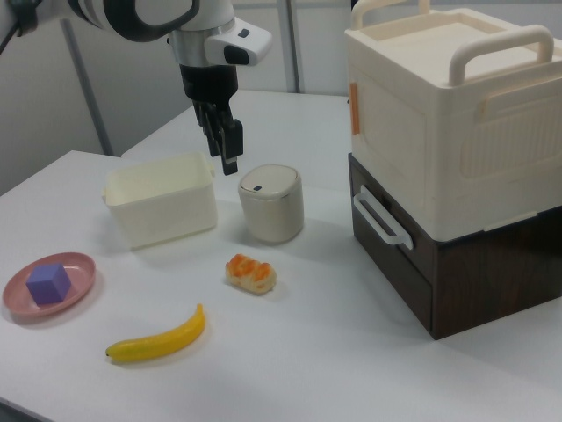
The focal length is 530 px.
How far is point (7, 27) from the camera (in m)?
0.586
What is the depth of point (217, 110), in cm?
72.2
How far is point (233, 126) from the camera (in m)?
0.714
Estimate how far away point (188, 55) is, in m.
0.668
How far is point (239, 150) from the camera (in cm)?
75.1
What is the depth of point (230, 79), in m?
0.709
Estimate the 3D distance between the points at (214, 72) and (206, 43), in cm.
4.5
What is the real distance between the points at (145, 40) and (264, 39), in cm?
15.3
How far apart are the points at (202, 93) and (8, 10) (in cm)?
23.8
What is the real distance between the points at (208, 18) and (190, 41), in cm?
3.6
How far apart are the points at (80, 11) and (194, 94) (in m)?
0.169
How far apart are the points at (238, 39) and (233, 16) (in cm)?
3.9
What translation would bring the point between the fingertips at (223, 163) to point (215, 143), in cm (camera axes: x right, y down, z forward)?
-1.3, -3.2, 0.5
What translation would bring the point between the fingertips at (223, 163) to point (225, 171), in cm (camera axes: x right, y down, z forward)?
0.6, 1.5, -3.2
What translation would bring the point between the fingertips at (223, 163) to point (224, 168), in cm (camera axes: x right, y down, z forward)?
0.5, 1.0, -3.6
